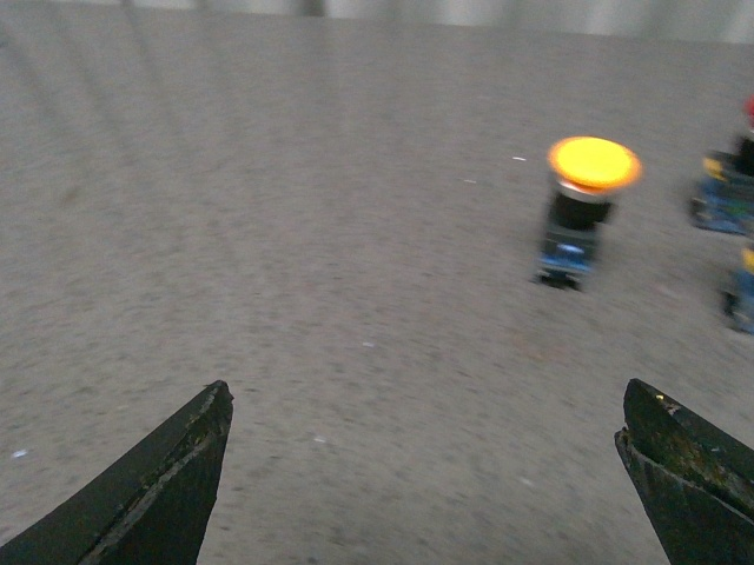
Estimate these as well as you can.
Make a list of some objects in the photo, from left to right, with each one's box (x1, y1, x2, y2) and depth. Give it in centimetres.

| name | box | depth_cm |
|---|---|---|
| blue and black robot | [536, 137, 641, 288] | 22.6 |
| black cylinder with orange top | [548, 137, 641, 231] | 22.8 |
| blue and black robot | [690, 97, 754, 234] | 28.3 |
| blue and black robot | [723, 232, 754, 334] | 25.1 |

